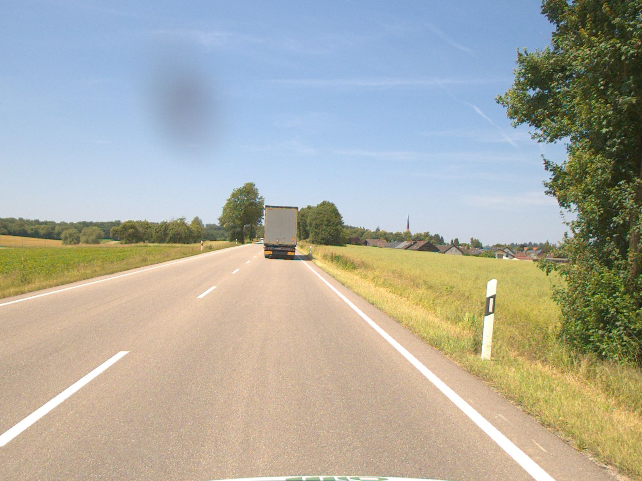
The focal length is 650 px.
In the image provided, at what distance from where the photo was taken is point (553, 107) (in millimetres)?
13088

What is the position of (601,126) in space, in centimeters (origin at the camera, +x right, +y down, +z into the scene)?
(432, -167, 1011)

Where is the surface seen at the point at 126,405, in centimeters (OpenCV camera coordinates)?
(-178, 144, 589)

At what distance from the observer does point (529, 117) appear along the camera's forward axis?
13.9m

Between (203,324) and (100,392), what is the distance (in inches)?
201

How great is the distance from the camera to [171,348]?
29.6ft

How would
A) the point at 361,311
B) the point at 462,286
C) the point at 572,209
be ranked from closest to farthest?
the point at 572,209 → the point at 361,311 → the point at 462,286

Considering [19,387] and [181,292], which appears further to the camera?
[181,292]

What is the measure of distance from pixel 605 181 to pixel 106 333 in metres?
8.18

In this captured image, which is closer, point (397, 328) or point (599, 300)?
point (599, 300)

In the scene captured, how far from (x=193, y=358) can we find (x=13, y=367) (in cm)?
212

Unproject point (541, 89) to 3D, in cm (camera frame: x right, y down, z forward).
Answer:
(454, -297, 1348)

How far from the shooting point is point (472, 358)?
8.51 m

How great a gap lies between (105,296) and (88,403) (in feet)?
35.6

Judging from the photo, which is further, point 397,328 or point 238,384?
point 397,328

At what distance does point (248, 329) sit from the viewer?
36.3ft

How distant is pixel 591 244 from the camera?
12.3 meters

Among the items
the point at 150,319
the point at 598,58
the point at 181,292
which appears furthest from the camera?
the point at 181,292

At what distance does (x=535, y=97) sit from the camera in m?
13.6

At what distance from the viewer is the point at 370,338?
410 inches

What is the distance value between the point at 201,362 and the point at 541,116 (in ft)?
29.6

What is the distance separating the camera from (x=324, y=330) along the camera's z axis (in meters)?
11.1

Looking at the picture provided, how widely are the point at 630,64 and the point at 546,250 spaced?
4.54 metres
